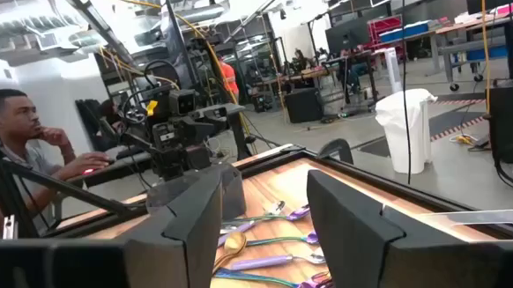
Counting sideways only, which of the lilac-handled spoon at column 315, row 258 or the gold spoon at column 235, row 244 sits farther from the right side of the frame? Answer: The gold spoon.
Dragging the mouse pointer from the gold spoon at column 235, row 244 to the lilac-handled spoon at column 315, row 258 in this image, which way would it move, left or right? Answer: Right.
